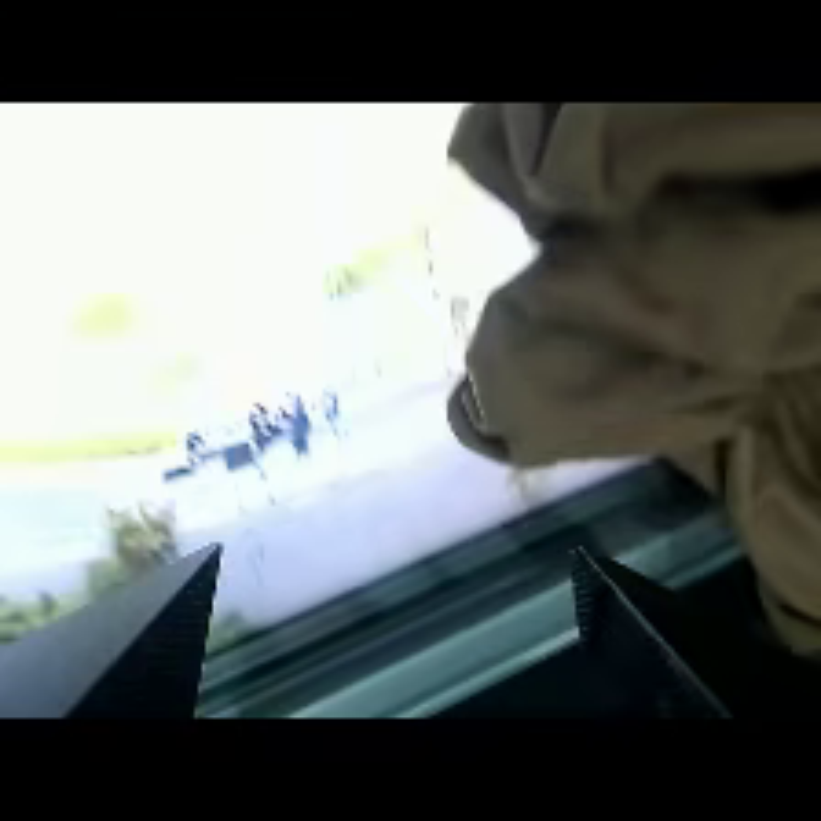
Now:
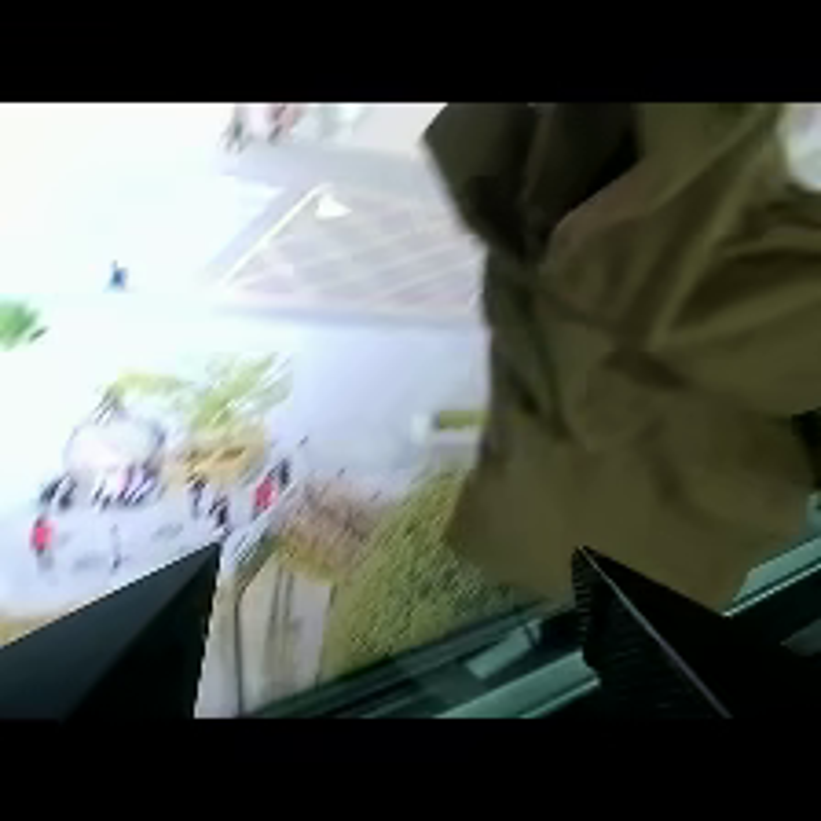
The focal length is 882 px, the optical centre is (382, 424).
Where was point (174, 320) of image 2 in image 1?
[89, 167]
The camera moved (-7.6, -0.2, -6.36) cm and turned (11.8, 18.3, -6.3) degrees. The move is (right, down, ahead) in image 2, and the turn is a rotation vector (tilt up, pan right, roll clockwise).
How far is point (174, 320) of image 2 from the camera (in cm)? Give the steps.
Match in image 1: (89, 167)
Lens distortion: small
Corrected for the turn = (89, 167) rotated by (-11.8, -18.3, 6.3) degrees = (-225, 279)
Shift in x = -225 - 174 = -399 px
Pixels from centre = -225 - 382 = -607 px
Depth = (focal length · move right - pixels from centre · move ahead) / shift = (882 · (-7.6) - (-607) · (-6.36)) / (-399) = (-6703.2 - 3860.52) / (-399) = -10563.72 / (-399) = 26.5 cm
